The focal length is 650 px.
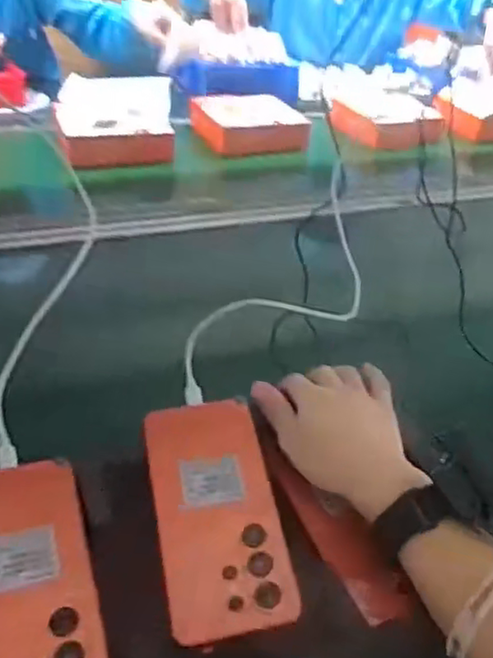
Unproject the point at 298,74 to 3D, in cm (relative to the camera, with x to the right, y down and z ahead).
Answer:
(12.7, -56.9, 150.6)

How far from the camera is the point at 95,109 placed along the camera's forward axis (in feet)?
4.26

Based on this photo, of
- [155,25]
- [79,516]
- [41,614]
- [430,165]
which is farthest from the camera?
[430,165]

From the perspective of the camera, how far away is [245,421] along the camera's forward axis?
47.0 cm

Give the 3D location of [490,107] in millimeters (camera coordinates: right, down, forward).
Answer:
(584, -516, 1517)

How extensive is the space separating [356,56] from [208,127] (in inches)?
28.25

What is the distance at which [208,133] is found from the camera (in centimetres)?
131.4

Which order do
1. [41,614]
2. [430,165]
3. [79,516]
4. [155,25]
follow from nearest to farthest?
[41,614]
[79,516]
[155,25]
[430,165]

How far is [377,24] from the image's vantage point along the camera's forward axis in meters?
1.79

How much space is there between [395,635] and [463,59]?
152.9 centimetres

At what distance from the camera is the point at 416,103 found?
162.6 cm

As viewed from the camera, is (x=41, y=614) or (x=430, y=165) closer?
(x=41, y=614)

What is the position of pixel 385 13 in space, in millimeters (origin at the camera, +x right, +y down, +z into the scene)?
(385, -839, 1777)

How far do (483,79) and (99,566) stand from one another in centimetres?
154.0

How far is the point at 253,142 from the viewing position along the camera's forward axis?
131.5 cm

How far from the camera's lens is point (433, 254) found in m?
1.20

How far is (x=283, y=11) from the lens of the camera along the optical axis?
5.835ft

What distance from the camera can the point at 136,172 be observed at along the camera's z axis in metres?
1.21

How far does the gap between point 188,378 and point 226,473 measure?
0.292 ft

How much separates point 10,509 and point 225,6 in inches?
54.91

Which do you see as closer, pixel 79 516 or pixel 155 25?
pixel 79 516

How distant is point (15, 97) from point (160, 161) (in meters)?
0.39
